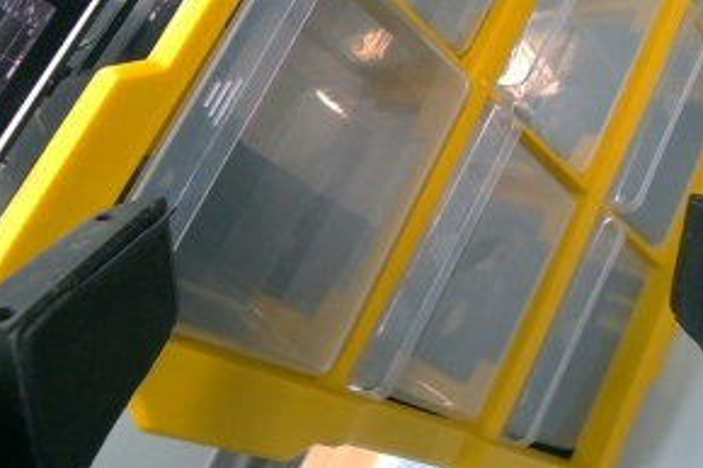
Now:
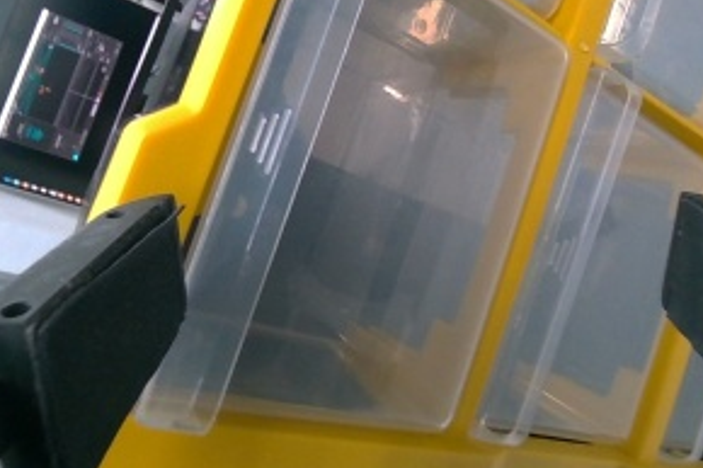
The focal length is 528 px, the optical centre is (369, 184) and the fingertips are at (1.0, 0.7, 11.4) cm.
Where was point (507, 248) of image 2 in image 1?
[396, 235]
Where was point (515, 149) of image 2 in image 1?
[415, 155]
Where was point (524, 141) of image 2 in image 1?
[423, 150]
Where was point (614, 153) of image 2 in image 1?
[493, 173]
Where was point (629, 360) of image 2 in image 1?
[489, 356]
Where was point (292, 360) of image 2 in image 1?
[205, 306]
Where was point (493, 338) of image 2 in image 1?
[373, 309]
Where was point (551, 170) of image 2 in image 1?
[442, 178]
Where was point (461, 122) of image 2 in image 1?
[377, 129]
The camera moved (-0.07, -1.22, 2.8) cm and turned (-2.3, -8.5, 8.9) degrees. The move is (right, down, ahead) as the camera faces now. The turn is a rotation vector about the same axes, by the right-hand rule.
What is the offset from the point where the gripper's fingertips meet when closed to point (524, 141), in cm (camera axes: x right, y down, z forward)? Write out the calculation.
Same point in image 1: (423, 150)
Lens distortion: small
With the camera's turn undone = (423, 150) rotated by (2.3, 8.5, -8.9) degrees = (496, 113)
Shift in x = 496 - 524 = -28 px
Pixels from centre = 496 - 369 = 127 px
Depth = (focal length * move right - pixels from centre * move ahead) / shift = (528 * (-0.07) - 127 * 2.8) / (-28) = (-36.96 - 355.6) / (-28) = -392.56 / (-28) = 14.0 cm
Right of the camera = (x - centre x) * depth / focal length = (524 - 369) * 14.0 / 528 = 4.1 cm
Down from the camera = (y - centre y) * depth / focal length = (141 - 184) * 14.0 / 528 = -1.1 cm
Offset = (right, down, depth) - fingertips = (4.1, -1.1, 14.0) - (1.0, 0.7, 11.4) = (3.1, -1.8, 2.6) cm
If I closed now, would that point be between the fingertips? no
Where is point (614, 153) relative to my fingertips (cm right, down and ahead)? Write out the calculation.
Same point in image 1: (493, 173)
Lens distortion: small
With the camera's turn undone = (493, 173) rotated by (2.3, 8.5, -8.9) degrees = (574, 124)
Shift in x = 574 - 614 = -40 px
Pixels from centre = 574 - 369 = 205 px
Depth = (focal length * move right - pixels from centre * move ahead) / shift = (528 * (-0.07) - 205 * 2.8) / (-40) = (-36.96 - 574) / (-40) = -610.96 / (-40) = 15.3 cm
Right of the camera = (x - centre x) * depth / focal length = (614 - 369) * 15.3 / 528 = 7.1 cm
Down from the camera = (y - centre y) * depth / focal length = (153 - 184) * 15.3 / 528 = -0.9 cm
Offset = (right, down, depth) - fingertips = (7.1, -0.9, 15.3) - (1.0, 0.7, 11.4) = (6.1, -1.6, 3.9) cm
If I closed now, would that point be between the fingertips? no
